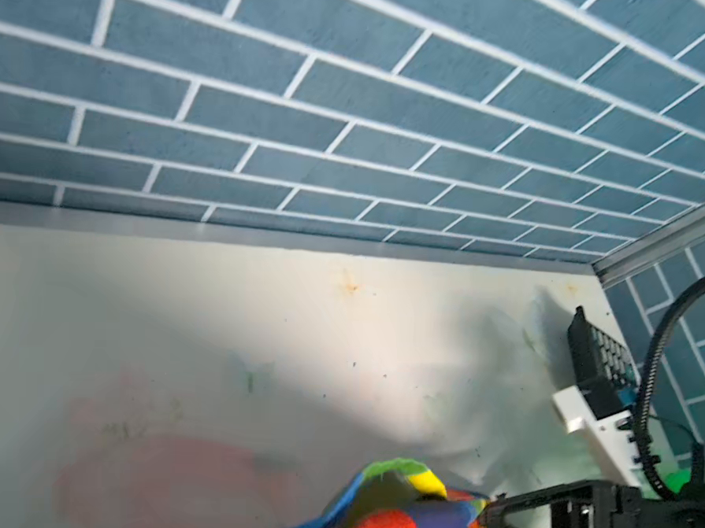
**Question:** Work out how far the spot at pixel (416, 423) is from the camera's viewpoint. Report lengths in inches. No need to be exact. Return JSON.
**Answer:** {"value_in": 20}

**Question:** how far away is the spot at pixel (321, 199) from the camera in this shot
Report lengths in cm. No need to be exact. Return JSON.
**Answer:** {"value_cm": 50}

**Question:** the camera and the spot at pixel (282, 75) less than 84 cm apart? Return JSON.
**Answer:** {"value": true}

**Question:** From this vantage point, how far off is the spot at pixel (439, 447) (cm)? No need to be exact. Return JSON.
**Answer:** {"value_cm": 50}

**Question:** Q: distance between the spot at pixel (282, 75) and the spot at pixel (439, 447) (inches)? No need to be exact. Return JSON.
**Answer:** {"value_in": 13}

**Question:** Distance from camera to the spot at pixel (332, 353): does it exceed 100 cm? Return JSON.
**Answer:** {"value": false}

